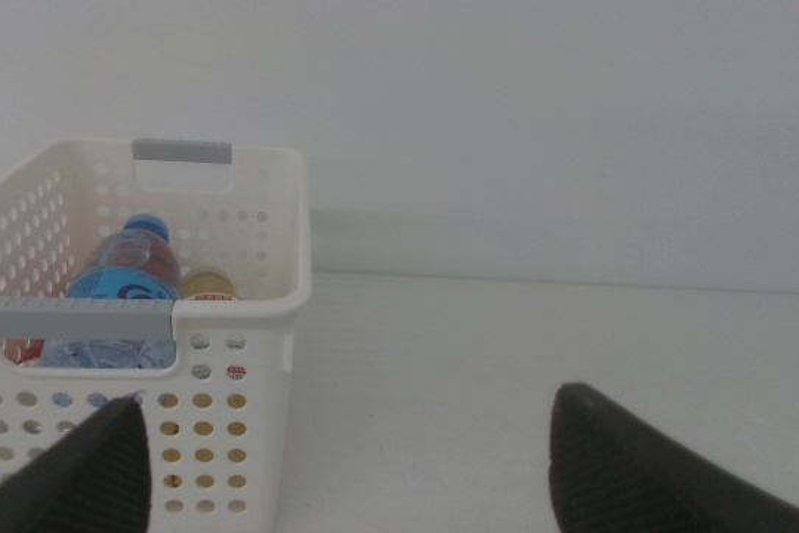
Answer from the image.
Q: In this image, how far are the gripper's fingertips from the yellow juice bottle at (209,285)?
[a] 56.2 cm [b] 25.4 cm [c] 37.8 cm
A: c
